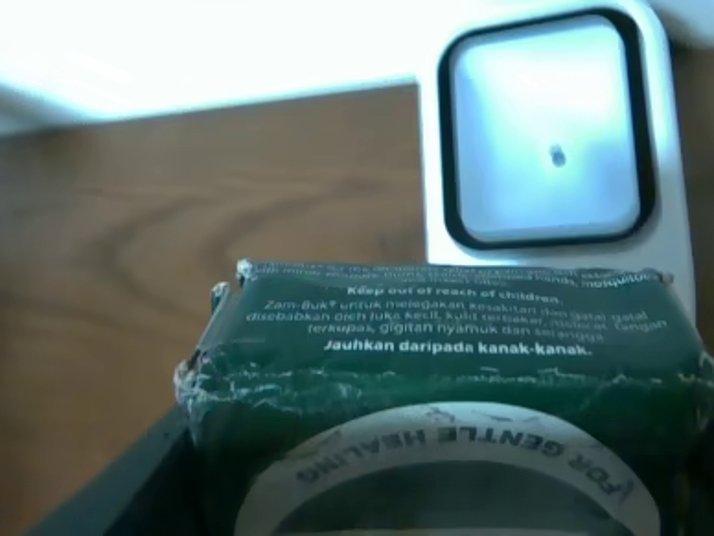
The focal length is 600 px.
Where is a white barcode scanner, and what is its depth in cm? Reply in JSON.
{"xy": [547, 105], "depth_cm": 20.6}
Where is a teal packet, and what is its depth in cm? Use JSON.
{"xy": [416, 398], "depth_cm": 6.5}
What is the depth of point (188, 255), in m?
0.34
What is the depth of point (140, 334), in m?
0.33
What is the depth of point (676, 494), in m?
0.07
